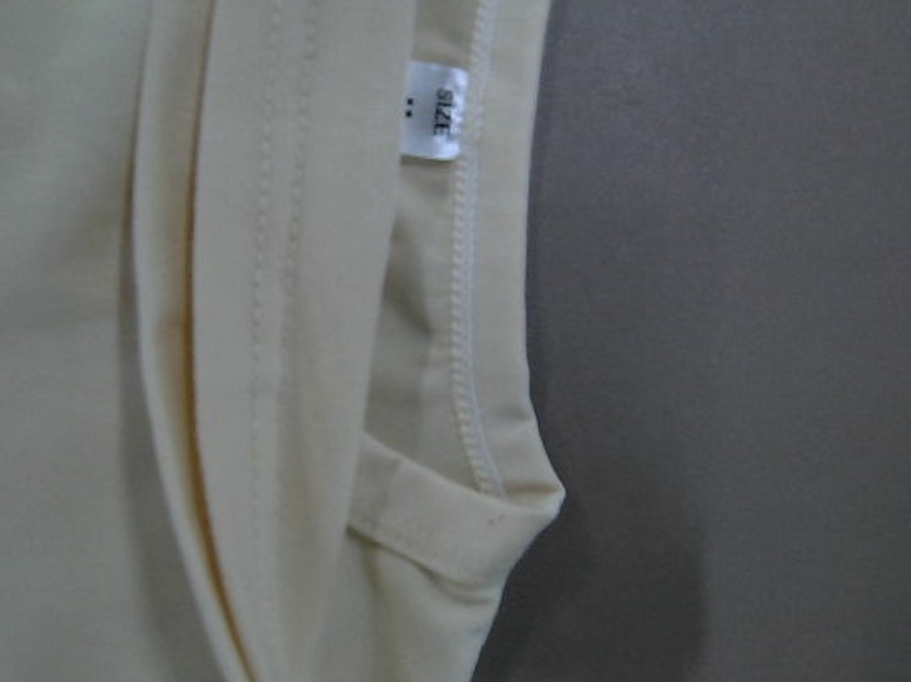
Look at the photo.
### wondering how long the label is
Use mm. Format: JSON
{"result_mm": 20}

### Let's figure out how wide the label is. Use mm. Format: JSON
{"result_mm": 13}

### What's the as-the-crow-flies distance from the fabric located at (x=186, y=232) to the label located at (x=433, y=106), in mm? Format: JSON
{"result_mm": 56}

